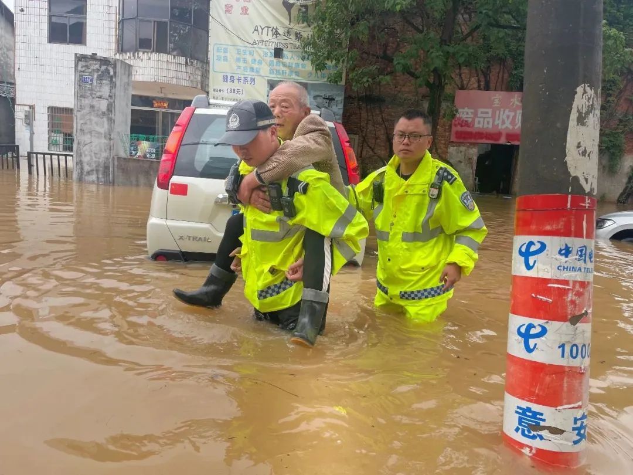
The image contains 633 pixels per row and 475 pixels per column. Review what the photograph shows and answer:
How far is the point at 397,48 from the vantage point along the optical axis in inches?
675

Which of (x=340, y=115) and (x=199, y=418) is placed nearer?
(x=199, y=418)

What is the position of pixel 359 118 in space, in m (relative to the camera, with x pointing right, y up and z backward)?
(1.51, 4.18, -18.45)

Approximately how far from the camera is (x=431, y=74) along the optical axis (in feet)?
49.4

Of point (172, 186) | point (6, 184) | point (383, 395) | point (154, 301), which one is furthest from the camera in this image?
point (6, 184)

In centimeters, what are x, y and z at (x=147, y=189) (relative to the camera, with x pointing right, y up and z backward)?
(-436, 125, -1359)

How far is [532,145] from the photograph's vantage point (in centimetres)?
185

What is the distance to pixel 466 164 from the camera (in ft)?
62.1

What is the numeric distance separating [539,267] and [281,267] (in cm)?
164

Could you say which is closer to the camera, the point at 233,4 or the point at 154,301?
the point at 154,301

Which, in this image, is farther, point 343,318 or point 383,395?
point 343,318

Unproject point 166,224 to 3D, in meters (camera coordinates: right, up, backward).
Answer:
(-1.31, 0.12, -4.59)

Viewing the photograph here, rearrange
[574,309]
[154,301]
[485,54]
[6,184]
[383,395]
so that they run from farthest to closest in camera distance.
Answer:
1. [485,54]
2. [6,184]
3. [154,301]
4. [383,395]
5. [574,309]

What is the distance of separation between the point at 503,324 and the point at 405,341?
3.32 feet

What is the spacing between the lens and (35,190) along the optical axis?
11.2 m

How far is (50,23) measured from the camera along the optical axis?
20500 millimetres

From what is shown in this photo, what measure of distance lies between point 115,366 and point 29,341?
0.60 metres

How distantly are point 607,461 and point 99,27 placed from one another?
22.2 m

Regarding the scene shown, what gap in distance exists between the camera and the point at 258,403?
222cm

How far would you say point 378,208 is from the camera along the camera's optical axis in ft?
12.5

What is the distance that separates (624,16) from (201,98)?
1842 cm

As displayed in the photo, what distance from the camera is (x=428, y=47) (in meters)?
13.7

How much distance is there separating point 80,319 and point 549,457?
2.59 m
